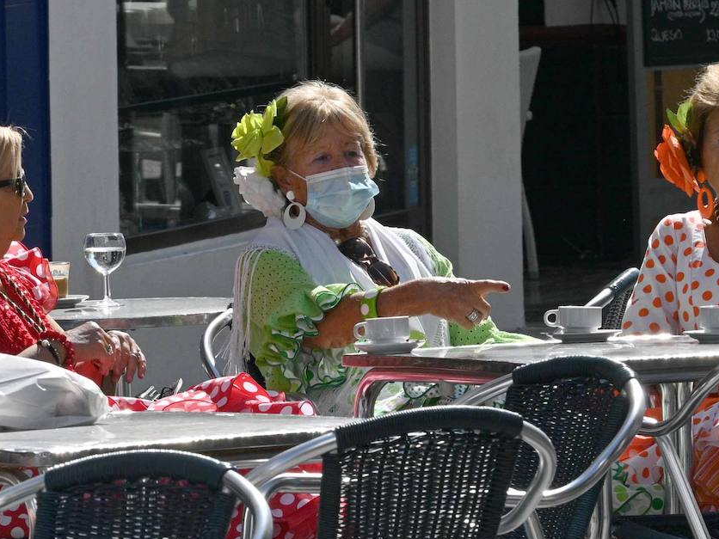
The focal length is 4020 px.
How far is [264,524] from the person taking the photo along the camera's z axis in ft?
16.4

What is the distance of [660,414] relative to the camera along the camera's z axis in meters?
10.0

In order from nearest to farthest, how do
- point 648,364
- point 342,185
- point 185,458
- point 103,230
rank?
point 185,458 < point 648,364 < point 342,185 < point 103,230

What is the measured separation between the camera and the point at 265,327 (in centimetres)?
950

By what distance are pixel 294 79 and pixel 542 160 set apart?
894cm

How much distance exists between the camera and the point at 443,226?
73.4 feet

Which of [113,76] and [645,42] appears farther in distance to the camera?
[645,42]

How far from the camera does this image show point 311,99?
1003cm

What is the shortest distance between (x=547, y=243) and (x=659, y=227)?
1827 cm

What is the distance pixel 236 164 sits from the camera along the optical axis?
19.1 m

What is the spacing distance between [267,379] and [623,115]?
18876 millimetres

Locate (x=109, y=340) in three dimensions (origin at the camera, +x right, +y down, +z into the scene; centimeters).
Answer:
(-58, 16, 927)

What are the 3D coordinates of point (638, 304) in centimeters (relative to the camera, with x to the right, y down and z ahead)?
(72, 9, 1030)

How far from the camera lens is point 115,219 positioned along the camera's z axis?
16190 millimetres

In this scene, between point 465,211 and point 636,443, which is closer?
point 636,443

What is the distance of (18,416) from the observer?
22.8 feet

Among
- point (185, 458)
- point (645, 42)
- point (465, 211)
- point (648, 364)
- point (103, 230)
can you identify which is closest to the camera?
point (185, 458)

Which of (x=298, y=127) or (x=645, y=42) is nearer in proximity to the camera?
(x=298, y=127)

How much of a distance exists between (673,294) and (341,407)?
116cm

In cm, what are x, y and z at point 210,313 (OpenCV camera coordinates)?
(-43, 12, 1145)

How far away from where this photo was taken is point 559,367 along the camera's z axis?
23.2 ft

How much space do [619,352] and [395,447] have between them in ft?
10.1

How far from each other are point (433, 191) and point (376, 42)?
110 cm
